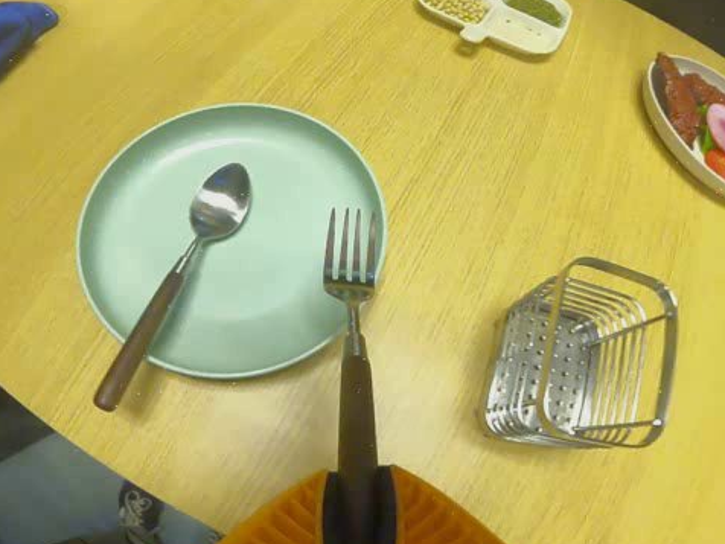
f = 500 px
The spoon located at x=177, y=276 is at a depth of 28.8 centimeters.
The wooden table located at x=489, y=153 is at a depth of 38.1 centimeters.
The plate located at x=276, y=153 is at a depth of 35.4 centimeters.
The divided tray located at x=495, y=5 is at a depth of 45.1 centimeters.
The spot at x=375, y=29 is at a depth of 43.5 centimeters.
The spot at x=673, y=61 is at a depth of 43.7 centimeters.
